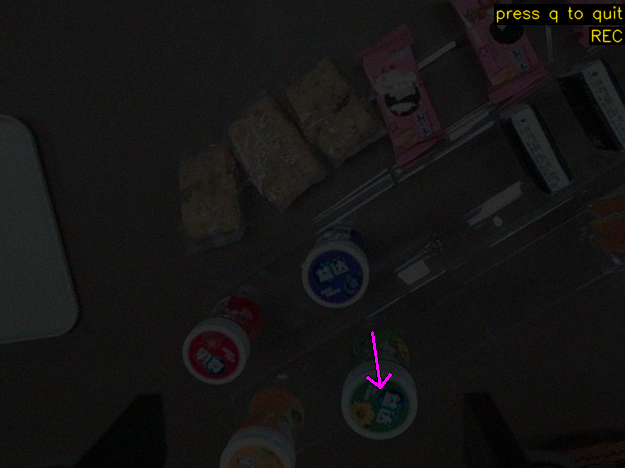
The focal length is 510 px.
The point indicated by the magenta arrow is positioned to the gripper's right.
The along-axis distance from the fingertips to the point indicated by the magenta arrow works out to 19.6 centimeters.
